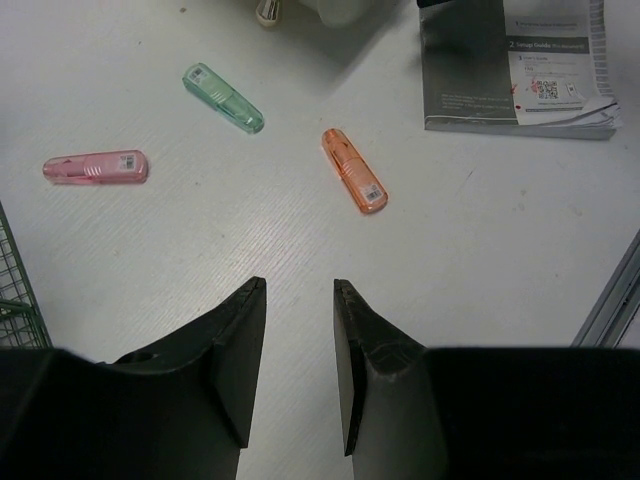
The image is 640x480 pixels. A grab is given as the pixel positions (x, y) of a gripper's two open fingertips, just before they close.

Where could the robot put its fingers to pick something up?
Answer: [[206, 117], [242, 84]]

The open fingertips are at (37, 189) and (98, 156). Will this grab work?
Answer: No

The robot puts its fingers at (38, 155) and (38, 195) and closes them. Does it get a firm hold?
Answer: No

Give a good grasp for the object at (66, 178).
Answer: [[97, 195], [99, 146]]

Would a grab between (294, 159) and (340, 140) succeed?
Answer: No

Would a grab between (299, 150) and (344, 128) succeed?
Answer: No

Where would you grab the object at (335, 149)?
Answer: [[329, 181], [374, 159]]

